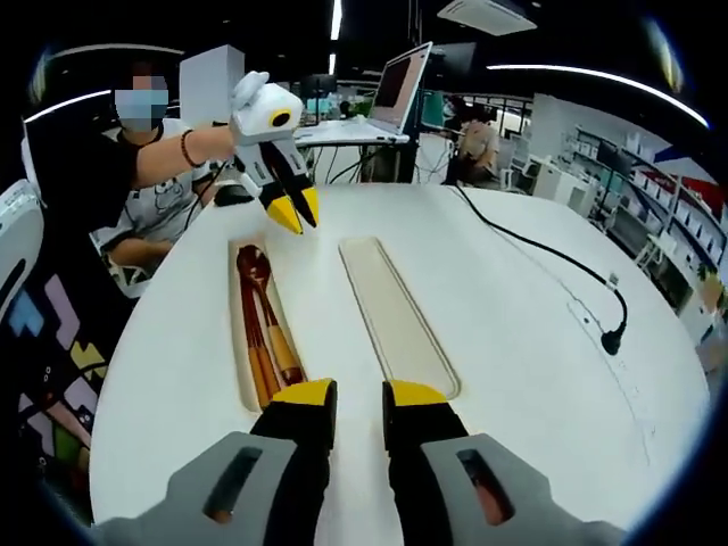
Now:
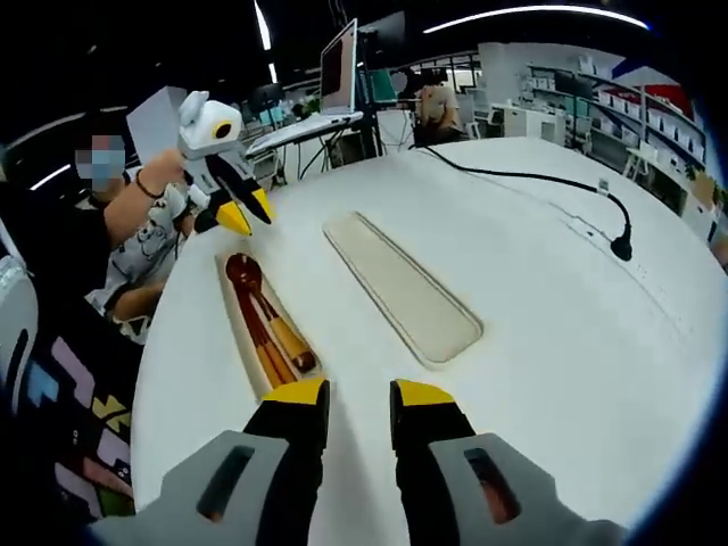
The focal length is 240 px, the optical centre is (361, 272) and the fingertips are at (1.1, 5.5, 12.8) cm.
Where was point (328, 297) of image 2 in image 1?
[328, 318]
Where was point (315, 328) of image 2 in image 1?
[309, 345]
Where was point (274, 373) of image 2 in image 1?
[261, 379]
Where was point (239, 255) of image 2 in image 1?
[253, 248]
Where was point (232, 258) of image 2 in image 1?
[246, 249]
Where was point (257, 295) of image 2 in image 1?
[262, 295]
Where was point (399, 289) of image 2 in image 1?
[396, 329]
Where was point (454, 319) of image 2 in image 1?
[437, 371]
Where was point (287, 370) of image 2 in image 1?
[274, 379]
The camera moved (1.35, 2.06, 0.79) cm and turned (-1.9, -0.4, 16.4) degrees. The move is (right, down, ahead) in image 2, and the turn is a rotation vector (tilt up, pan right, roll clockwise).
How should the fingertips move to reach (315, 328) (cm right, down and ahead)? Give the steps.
Same point in image 1: (309, 345)
Lens distortion: too large to triangulate
Estimated depth ≈ 19.0 cm
Right of the camera = (x − centre x) × depth ÷ focal length = (315 − 361) × 19.0 ÷ 240 = -3.6 cm
Down from the camera = (y − centre y) × depth ÷ focal length = (328 − 272) × 19.0 ÷ 240 = 4.4 cm
Offset = (right, down, depth) − fingertips = (-3.6, 4.4, 19.0) − (1.1, 5.5, 12.8) = (-4.7, -1.1, 6.2) cm
Would closing now pinch that exact spot? no
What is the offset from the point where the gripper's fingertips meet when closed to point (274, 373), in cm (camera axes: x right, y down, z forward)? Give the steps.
Same point in image 1: (261, 379)
Lens distortion: large, but it has little effect on this depth
With the camera's turn undone = (261, 379) rotated by (1.9, 0.4, -16.4) degrees = (297, 393)
Shift in x = 297 − 274 = 23 px
Pixels from centre = 297 − 361 = -64 px
Depth = (focal length × move right − pixels from centre × move ahead) ÷ shift = (240 × 1.35 − (-64) × 0.79) ÷ 23 = (324 − (-50.56)) ÷ 23 = 374.56 ÷ 23 = 16.3 cm
Right of the camera ≈ -6.6 cm
Down from the camera ≈ 7.7 cm
Offset = (right, down, depth) − fingertips = (-6.6, 7.7, 16.3) − (1.1, 5.5, 12.8) = (-7.7, 2.2, 3.5) cm
Would closing now pinch that exact spot? no
